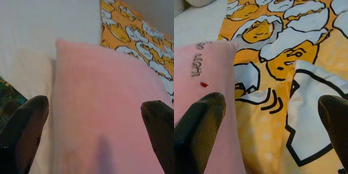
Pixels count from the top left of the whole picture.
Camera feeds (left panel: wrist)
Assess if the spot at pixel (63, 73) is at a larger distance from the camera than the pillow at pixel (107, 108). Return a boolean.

true

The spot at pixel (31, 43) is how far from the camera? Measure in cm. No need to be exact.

35 cm

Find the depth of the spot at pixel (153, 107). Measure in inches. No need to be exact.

4 in

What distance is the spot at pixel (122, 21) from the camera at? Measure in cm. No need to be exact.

69 cm

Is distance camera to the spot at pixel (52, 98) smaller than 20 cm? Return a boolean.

false

